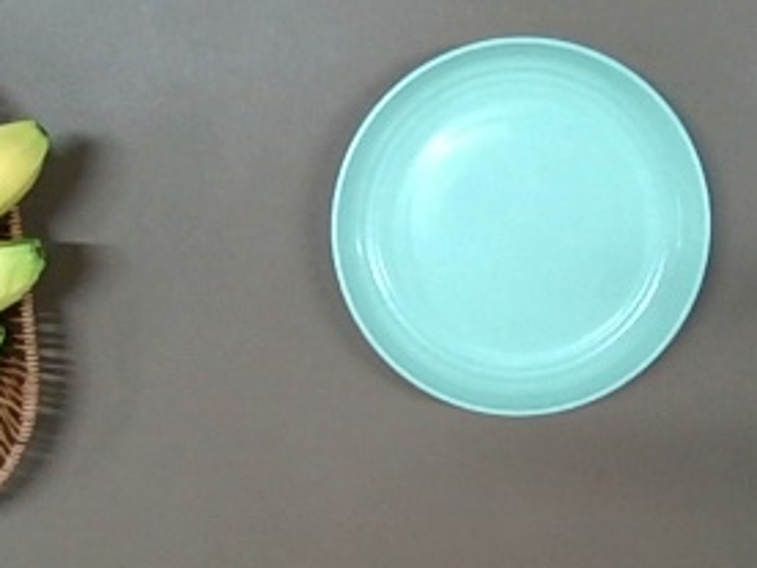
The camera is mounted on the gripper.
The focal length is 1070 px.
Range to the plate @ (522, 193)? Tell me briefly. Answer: I'd estimate 575 mm.
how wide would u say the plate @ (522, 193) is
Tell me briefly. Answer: The plate @ (522, 193): about 198 mm.
